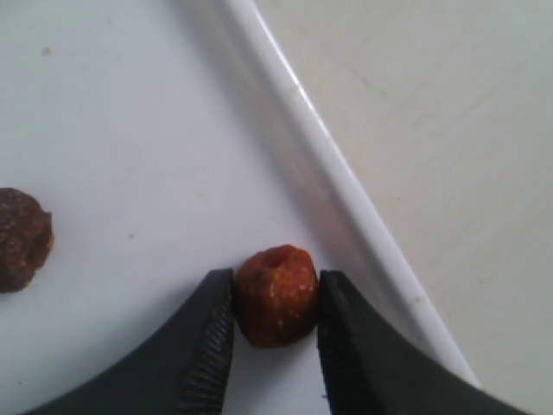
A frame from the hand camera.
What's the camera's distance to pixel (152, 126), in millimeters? 118mm from the camera.
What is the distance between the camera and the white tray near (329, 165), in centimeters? The camera is 12.1cm from the white tray near (329, 165).
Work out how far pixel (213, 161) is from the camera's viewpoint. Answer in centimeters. Approximately 12.0cm.
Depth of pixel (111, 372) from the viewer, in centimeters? About 6.9cm.
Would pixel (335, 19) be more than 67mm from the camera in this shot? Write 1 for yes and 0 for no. 1
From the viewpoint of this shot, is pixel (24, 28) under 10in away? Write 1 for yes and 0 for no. 1
